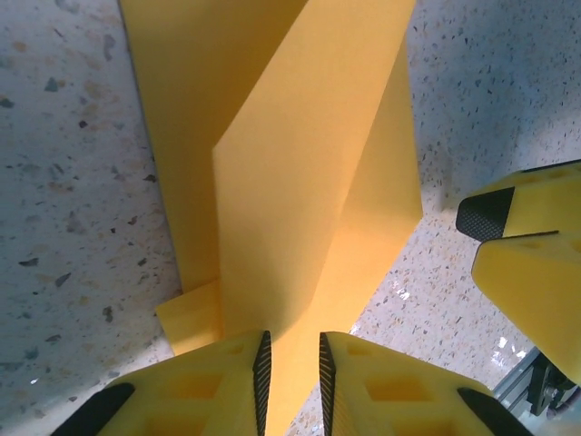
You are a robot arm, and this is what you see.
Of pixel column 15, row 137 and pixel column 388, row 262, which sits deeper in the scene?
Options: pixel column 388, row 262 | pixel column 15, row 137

pixel column 388, row 262

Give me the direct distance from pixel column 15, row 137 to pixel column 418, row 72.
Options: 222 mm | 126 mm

126 mm

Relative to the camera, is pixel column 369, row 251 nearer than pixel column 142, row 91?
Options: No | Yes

No

